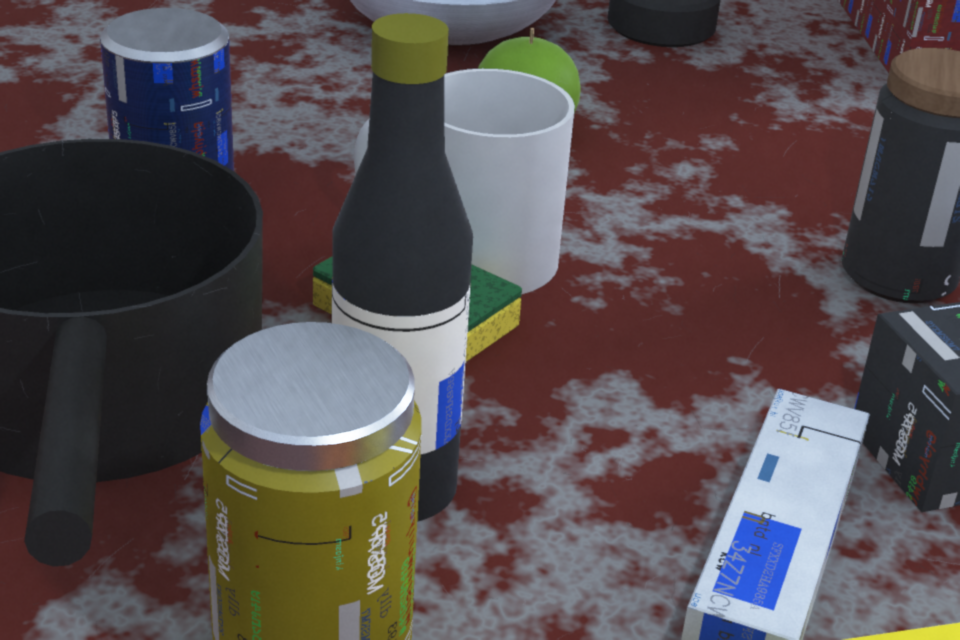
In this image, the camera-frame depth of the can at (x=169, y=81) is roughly 84.5 cm.
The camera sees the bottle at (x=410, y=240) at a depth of 60.4 cm.
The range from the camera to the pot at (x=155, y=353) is 66.6 cm.
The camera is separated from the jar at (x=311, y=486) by 50.6 cm.
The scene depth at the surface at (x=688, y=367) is 80.2 cm.
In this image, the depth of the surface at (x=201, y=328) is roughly 67.8 cm.
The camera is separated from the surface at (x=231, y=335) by 70.0 cm.
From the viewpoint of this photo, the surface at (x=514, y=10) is 109.5 cm away.
